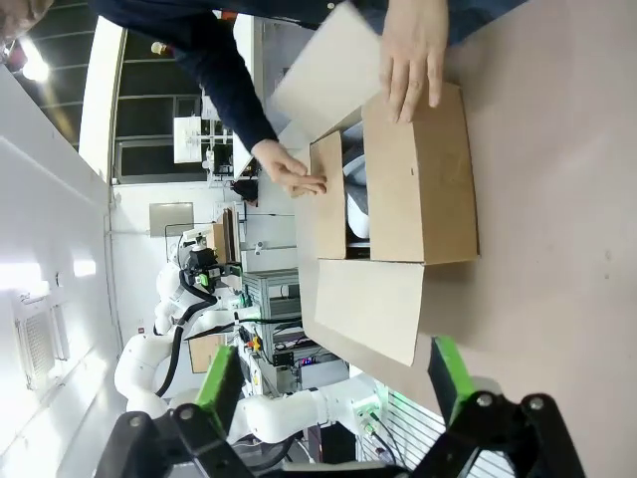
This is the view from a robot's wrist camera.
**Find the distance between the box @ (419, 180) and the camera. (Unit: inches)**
16.4 inches

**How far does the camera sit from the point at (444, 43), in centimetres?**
34.2 centimetres

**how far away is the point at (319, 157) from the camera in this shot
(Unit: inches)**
26.8 inches

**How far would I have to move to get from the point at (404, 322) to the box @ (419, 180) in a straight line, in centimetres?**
18.1 centimetres

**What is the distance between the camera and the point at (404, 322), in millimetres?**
453 millimetres

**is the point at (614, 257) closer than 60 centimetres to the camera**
yes

